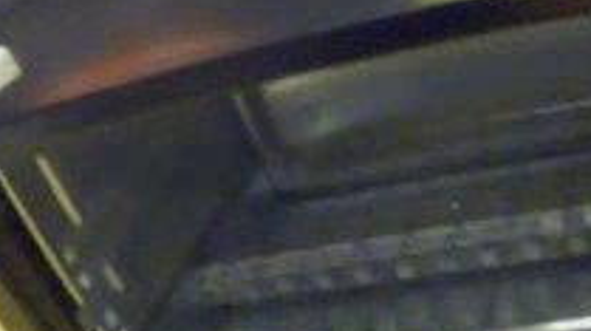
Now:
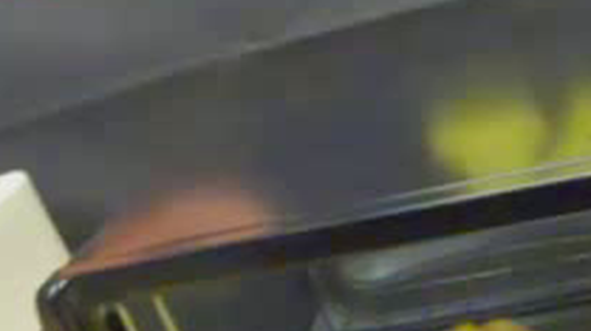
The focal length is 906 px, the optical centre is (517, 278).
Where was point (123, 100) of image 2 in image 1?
out of view
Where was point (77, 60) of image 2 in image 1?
out of view
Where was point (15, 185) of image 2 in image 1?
out of view
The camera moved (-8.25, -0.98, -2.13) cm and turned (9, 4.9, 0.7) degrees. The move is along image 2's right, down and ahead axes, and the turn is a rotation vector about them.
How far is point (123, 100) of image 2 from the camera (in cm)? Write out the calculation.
In image 1: out of view, so can't triangulate
Depth ≈ 77.3 cm
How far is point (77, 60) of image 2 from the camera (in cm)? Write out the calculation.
In image 1: out of view, so can't triangulate
Depth ≈ 74.9 cm
